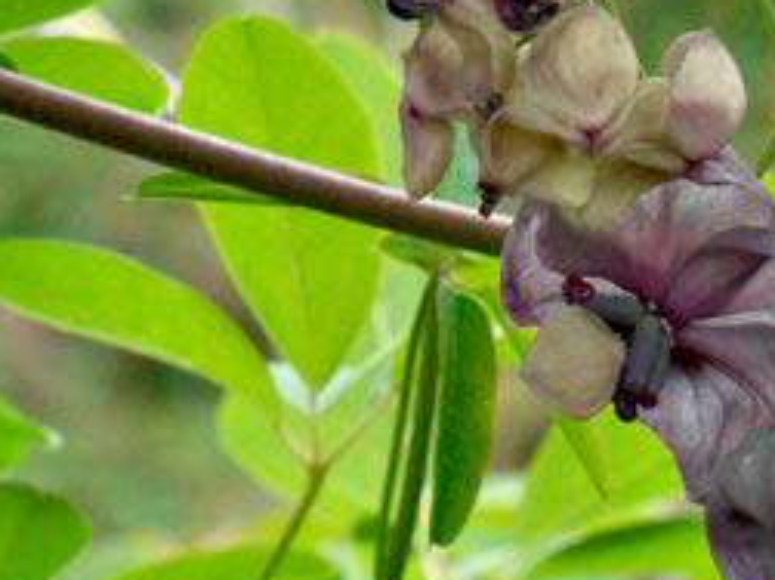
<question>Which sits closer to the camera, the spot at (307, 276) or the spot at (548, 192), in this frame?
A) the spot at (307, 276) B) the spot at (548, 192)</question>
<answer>B</answer>
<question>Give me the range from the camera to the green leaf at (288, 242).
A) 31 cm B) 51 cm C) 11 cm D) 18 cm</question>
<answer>A</answer>
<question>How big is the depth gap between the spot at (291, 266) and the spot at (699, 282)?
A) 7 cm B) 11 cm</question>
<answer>B</answer>
